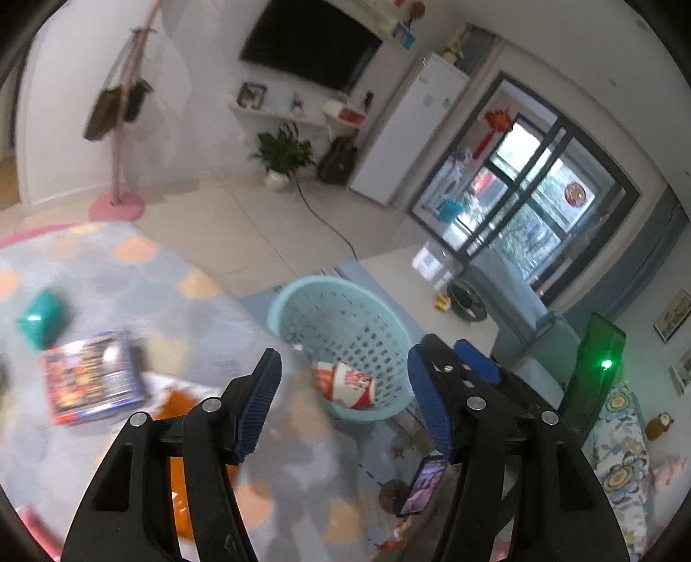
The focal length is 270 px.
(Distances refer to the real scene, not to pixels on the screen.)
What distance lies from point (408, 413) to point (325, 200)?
6.352 ft

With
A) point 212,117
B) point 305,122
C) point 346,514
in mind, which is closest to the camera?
point 346,514

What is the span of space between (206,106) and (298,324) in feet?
5.10

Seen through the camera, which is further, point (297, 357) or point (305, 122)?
point (305, 122)

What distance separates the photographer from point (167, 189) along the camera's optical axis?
1.37m

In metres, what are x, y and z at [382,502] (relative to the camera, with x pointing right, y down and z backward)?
(0.085, 0.490, -0.454)

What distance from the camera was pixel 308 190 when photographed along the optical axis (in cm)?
221.0

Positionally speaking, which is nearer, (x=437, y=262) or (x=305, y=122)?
(x=437, y=262)

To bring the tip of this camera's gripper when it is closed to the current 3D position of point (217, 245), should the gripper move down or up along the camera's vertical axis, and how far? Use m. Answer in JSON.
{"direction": "up", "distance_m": 0.256}

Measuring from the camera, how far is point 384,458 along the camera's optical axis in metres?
0.54

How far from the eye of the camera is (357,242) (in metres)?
1.99

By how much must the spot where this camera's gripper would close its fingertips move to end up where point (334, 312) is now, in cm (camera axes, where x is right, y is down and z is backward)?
(-2.1, 1.8, -41.6)

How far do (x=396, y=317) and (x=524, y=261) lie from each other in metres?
3.97

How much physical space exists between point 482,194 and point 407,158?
2047mm

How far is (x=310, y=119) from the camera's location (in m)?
1.82

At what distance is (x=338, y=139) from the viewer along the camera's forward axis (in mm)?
2233

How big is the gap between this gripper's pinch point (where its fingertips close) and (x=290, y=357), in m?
0.13

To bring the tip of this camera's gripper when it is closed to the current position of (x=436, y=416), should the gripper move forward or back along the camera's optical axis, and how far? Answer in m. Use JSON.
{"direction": "back", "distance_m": 0.053}

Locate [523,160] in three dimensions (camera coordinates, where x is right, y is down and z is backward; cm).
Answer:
(274.9, -194.3, -308.0)

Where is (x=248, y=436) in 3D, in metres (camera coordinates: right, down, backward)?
(-0.031, 0.048, -0.071)

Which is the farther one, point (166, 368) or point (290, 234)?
point (290, 234)

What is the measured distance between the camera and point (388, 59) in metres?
1.72

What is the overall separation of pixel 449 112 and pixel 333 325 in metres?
2.67

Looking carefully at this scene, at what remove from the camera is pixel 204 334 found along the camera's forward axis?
0.696 ft

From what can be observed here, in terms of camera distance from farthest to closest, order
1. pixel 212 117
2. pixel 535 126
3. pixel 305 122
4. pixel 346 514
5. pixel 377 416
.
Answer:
pixel 535 126 → pixel 305 122 → pixel 212 117 → pixel 377 416 → pixel 346 514

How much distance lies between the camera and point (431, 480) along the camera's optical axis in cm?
42.5

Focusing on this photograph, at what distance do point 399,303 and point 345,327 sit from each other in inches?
18.93
